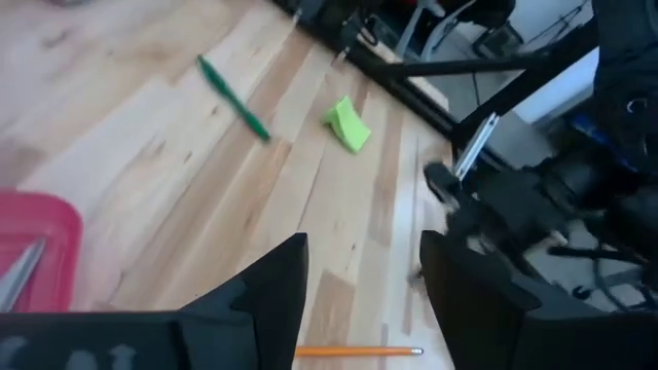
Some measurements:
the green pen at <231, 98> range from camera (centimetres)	42.1
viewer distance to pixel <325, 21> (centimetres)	62.4
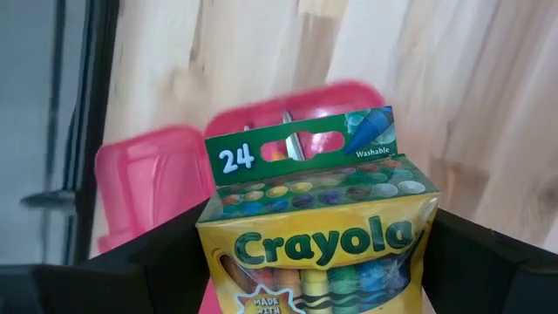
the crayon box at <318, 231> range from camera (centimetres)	7.8
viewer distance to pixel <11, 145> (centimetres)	35.1
